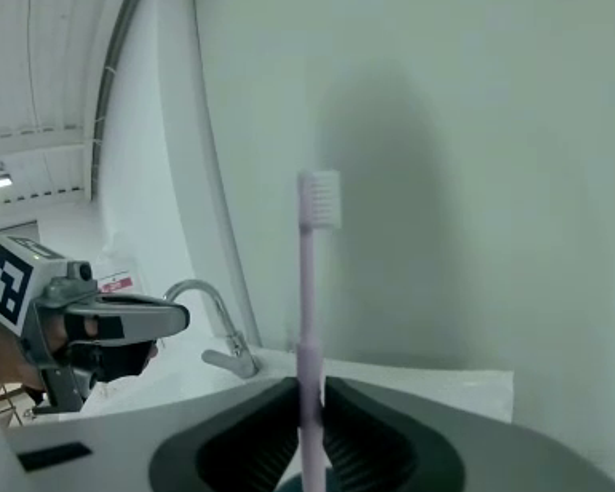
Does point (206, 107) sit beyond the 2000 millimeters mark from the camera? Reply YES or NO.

NO

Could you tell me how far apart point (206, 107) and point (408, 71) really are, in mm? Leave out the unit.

741

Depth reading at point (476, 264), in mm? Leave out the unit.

351

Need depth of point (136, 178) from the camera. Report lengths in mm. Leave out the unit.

1043

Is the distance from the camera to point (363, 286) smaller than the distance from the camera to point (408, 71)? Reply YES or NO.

NO

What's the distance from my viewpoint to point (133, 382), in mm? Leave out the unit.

586

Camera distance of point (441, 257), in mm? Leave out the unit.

390

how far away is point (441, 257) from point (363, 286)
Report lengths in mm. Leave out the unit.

178

